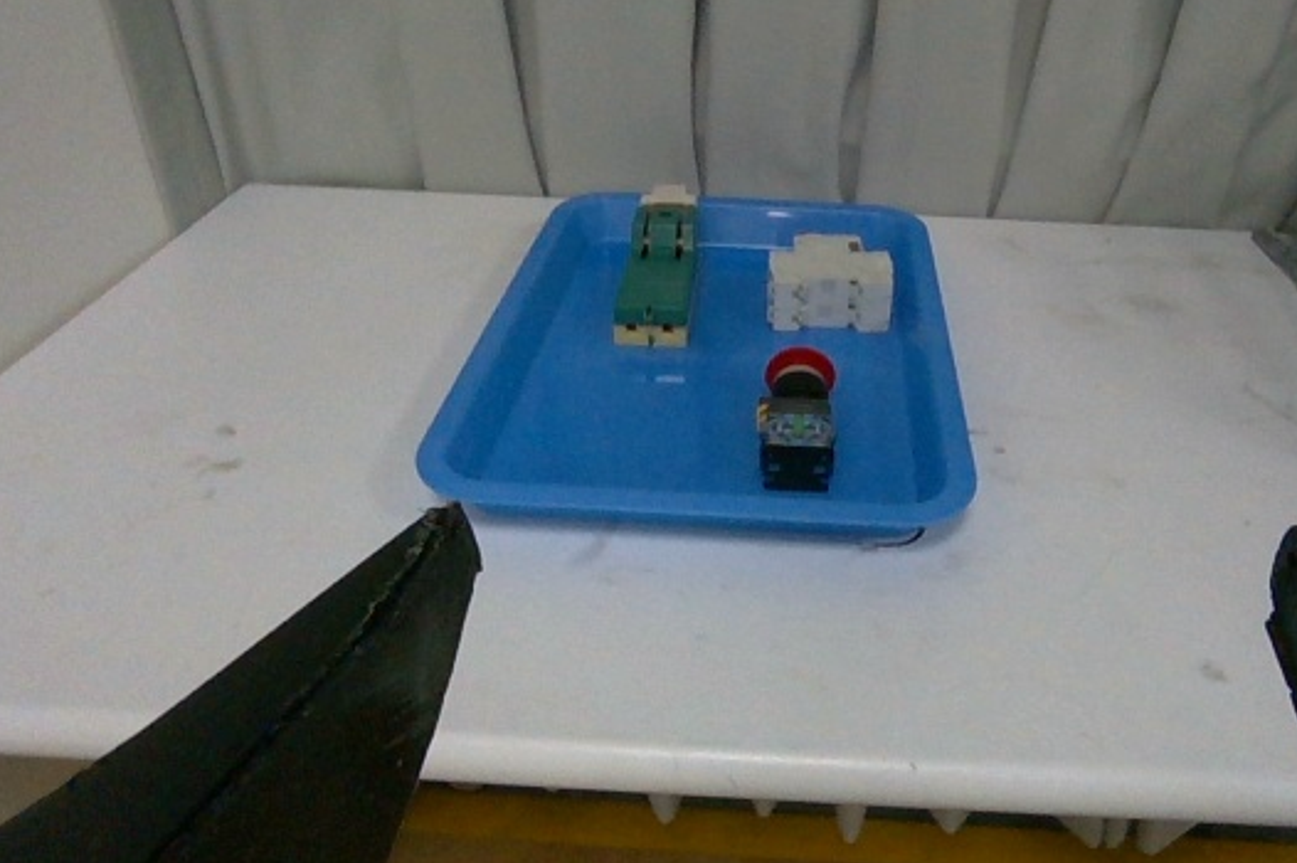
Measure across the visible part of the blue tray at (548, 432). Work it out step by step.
Physical size ≈ 25.7 cm
Edge pixels: (476, 344), (957, 382)
Apparent size = √((957 - 476)² + (382 - 344)²) = 482 px
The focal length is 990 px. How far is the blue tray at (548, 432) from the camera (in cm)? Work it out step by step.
Depth = focal length · physical size / apparent size = 990 · 25.7 / 482 = 52.8 cm
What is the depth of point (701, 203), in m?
0.699
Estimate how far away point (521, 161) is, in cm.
73.5
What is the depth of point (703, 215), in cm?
69.6
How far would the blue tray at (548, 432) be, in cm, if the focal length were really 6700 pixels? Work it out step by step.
Depth = focal length · physical size / apparent size = 6700 · 25.7 / 482 = 357.2 cm
